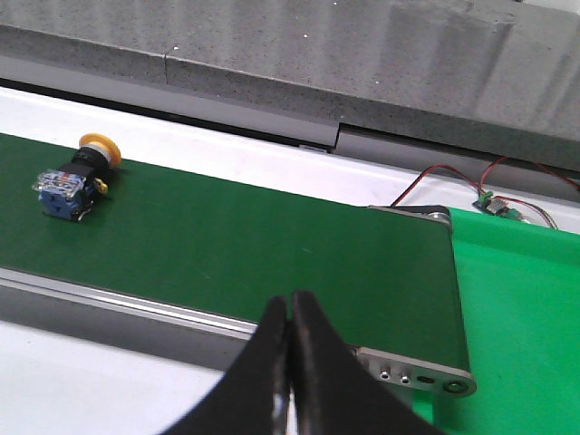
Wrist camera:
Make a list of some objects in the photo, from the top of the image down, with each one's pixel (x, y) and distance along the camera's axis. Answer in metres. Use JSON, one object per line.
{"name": "dark green board", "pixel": [385, 281], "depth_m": 0.351}
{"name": "dark green board", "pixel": [519, 283], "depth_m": 0.451}

